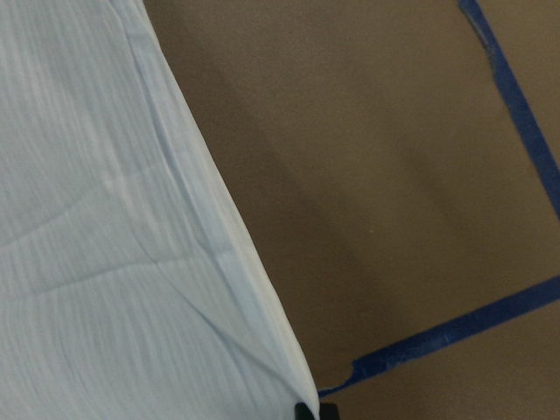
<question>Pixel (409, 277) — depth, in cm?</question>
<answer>Around 19.0 cm.</answer>
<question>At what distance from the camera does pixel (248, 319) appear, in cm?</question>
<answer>Around 17.7 cm.</answer>
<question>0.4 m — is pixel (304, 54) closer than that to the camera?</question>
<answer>Yes.</answer>
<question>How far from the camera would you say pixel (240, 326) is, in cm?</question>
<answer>Around 17.8 cm.</answer>
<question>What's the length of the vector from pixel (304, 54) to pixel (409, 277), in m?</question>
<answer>Around 0.120 m.</answer>
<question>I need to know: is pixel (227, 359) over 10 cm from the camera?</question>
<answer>Yes.</answer>
